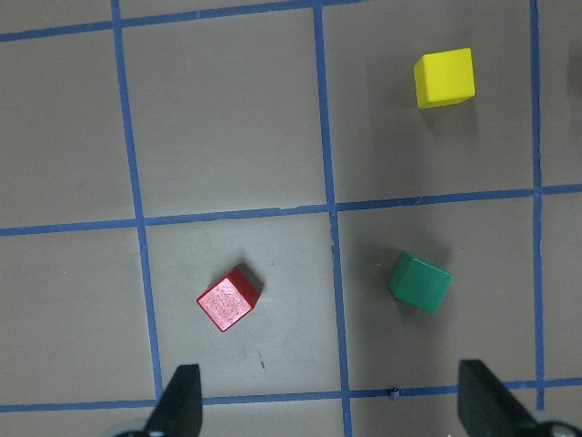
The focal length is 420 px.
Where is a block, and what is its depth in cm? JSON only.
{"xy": [443, 73], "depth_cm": 44.0}
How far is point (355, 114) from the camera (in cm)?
49.9
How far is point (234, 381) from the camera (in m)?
0.54
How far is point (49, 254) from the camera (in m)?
0.54
